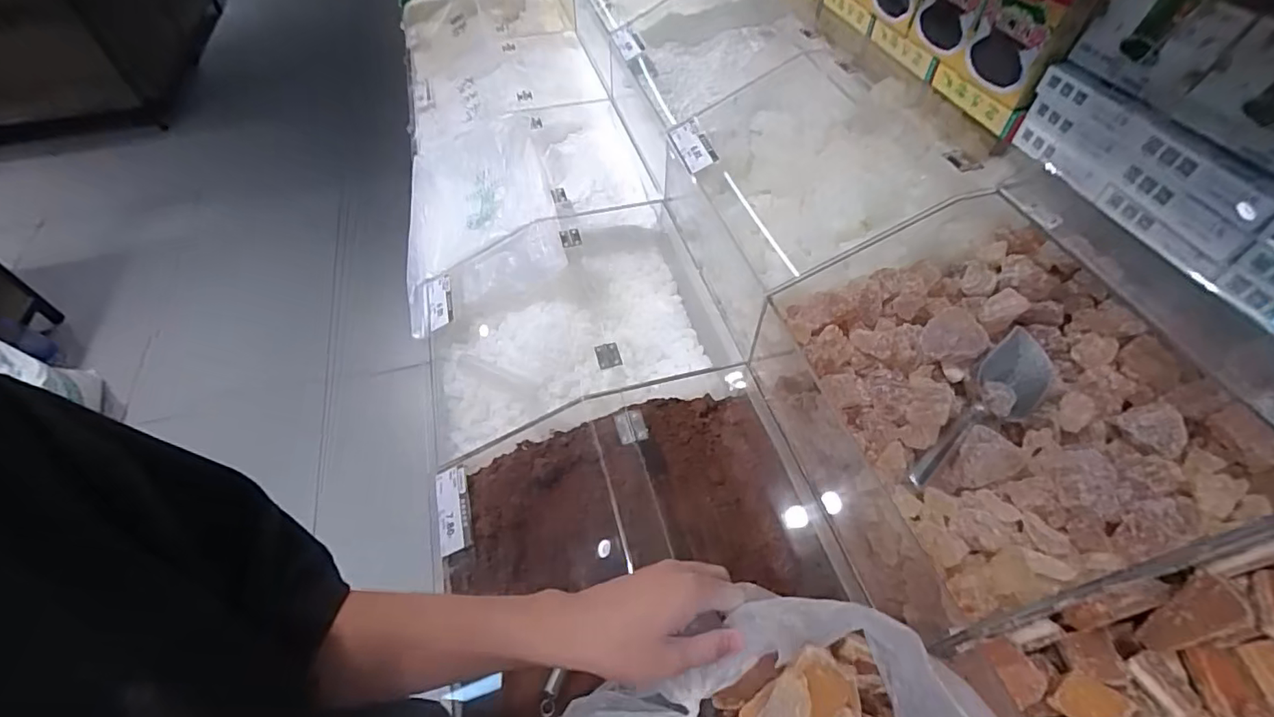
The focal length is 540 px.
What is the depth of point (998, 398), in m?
0.47
